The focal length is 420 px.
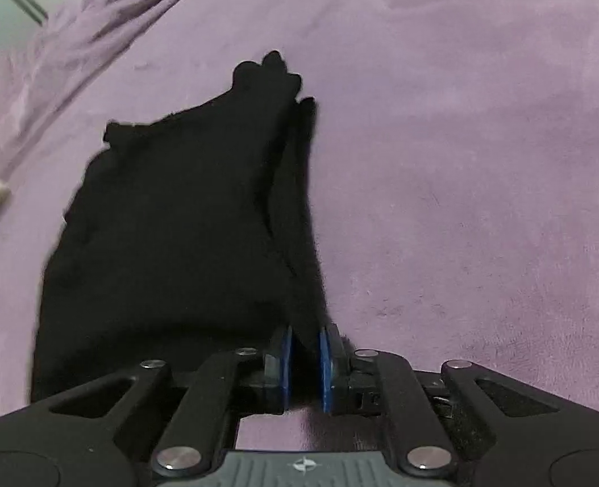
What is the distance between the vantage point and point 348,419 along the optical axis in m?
0.139

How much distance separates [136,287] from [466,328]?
16.4 centimetres

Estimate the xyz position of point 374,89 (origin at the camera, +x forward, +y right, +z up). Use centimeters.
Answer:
(23.9, 4.5, 9.2)

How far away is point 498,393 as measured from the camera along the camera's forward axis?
7.6cm

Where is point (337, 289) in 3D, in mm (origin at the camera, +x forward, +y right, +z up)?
(176, 16, -19)

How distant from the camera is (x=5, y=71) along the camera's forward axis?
3.415ft

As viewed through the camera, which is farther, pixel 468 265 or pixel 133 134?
pixel 133 134

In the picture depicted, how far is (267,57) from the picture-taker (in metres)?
0.316

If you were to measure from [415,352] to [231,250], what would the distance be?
0.097 metres

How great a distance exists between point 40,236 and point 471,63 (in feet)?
1.647

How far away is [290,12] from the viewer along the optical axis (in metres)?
0.368

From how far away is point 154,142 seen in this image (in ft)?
1.072

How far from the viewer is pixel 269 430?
0.149 meters

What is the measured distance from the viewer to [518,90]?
171 mm

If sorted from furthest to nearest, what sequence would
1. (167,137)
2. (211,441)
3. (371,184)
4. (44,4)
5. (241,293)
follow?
(44,4) → (167,137) → (371,184) → (241,293) → (211,441)

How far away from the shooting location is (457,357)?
0.131 metres

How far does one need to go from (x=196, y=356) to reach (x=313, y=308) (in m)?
0.054

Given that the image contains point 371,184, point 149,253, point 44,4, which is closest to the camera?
point 371,184

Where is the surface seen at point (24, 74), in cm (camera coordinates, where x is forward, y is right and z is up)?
(96.5, -79.7, 48.2)

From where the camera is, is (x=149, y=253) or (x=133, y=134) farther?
(x=133, y=134)

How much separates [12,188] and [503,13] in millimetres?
876

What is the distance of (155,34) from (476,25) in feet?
1.960

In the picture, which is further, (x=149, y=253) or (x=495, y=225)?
(x=149, y=253)
